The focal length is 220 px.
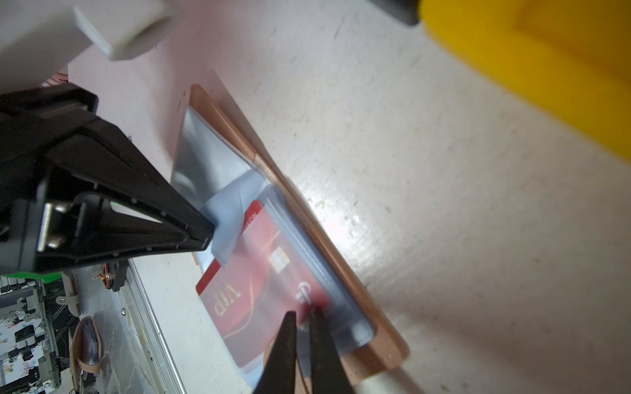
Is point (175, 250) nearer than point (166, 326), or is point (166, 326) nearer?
point (175, 250)

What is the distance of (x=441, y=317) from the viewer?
0.238 feet

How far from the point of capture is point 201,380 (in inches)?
7.55

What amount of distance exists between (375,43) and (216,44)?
0.309 ft

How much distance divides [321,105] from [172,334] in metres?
0.253

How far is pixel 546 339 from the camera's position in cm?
5.8

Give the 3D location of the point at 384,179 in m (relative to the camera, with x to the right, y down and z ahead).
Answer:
(0.028, -0.005, 0.077)

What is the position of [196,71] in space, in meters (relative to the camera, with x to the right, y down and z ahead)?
(-0.068, -0.074, 0.139)

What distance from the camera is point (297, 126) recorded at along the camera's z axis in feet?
0.314

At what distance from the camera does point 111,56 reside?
8.0 centimetres

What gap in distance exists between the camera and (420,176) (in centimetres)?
7.0

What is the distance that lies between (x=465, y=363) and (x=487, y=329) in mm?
14

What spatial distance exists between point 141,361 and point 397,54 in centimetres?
40.8

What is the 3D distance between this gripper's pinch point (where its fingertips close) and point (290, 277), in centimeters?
1.8

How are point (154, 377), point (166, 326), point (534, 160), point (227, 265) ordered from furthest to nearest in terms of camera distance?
point (154, 377) > point (166, 326) > point (227, 265) > point (534, 160)

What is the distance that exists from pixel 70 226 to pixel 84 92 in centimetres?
7.6

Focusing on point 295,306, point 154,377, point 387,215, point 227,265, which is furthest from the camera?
point 154,377

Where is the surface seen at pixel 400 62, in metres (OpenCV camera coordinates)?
(0.030, -0.039, 0.069)

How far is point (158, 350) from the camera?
0.250 metres

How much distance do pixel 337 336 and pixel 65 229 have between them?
134 millimetres

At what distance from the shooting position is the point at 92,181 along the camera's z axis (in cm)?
9.4

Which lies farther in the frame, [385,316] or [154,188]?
[154,188]

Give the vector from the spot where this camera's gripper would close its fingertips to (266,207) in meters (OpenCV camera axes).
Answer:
(-0.016, -0.045, 0.008)

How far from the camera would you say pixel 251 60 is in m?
0.107

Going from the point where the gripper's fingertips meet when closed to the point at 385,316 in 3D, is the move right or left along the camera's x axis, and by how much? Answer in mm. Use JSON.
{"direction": "right", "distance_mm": 32}

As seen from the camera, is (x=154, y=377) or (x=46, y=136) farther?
(x=154, y=377)

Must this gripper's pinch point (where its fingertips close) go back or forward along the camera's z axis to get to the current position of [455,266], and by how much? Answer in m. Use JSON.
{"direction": "back", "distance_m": 0.026}
